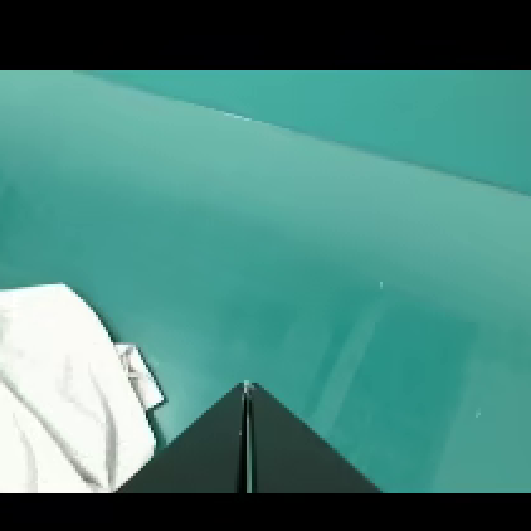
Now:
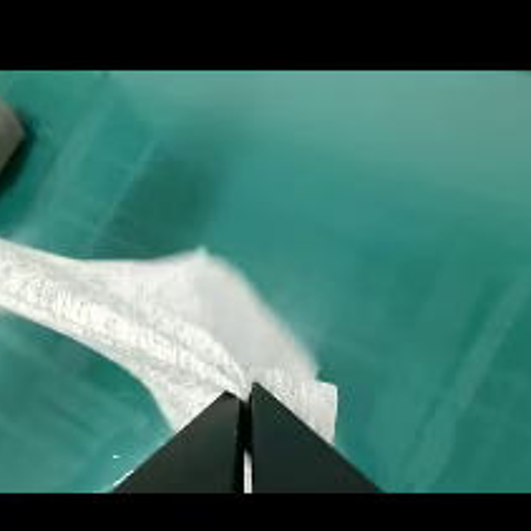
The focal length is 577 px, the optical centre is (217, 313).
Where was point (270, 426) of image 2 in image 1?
on the gripper
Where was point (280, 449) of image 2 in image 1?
on the gripper
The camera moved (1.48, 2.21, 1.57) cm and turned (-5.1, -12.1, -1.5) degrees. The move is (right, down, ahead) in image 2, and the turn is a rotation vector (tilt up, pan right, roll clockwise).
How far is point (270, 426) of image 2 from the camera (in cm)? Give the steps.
In image 1: it moves with the camera, so can't triangulate
Estimated depth ≈ 13.8 cm
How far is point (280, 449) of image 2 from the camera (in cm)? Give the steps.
In image 1: it moves with the camera, so can't triangulate
Estimated depth ≈ 12.6 cm
